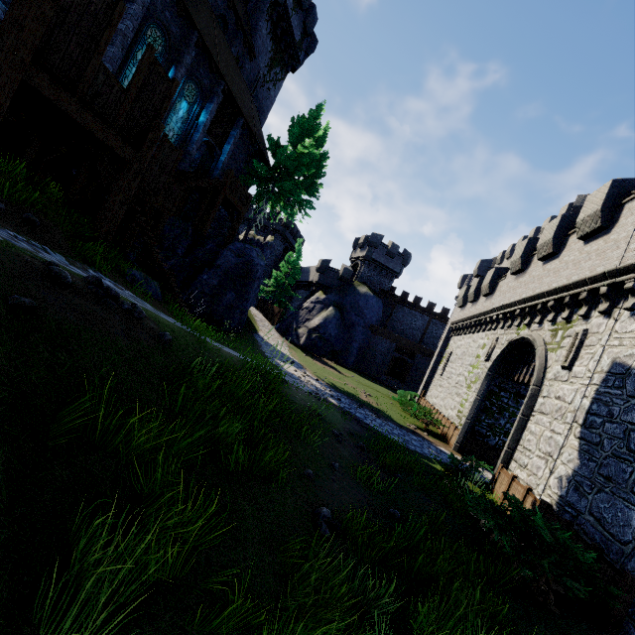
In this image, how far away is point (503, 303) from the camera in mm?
18141

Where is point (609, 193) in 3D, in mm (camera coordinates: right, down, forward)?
(10375, -4386, 11273)

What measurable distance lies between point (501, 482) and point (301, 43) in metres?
36.8

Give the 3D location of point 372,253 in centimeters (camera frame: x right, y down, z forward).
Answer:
(730, -848, 4206)

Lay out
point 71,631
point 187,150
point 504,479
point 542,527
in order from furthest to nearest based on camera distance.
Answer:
1. point 187,150
2. point 504,479
3. point 542,527
4. point 71,631

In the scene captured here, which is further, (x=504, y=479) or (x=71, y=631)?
(x=504, y=479)

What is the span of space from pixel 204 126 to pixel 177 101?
79.6 inches

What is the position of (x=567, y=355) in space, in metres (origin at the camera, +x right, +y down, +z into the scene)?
(8.66, 1.33, 11.02)

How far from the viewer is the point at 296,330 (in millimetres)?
37500

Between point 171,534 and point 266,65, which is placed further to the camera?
point 266,65

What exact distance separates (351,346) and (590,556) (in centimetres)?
3109

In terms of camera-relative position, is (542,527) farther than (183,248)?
No

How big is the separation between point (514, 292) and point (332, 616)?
1814 cm

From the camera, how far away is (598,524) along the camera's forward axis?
7.36 metres

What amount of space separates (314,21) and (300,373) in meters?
31.7

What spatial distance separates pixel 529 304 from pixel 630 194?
5468mm

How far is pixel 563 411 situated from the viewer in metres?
10.2

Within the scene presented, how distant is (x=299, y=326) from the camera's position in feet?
124

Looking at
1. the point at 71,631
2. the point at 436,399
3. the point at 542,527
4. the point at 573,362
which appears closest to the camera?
the point at 71,631

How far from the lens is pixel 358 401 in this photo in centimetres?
1861

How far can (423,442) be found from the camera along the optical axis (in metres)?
15.5

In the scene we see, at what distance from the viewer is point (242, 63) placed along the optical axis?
79.7ft

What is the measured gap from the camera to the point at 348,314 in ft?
127
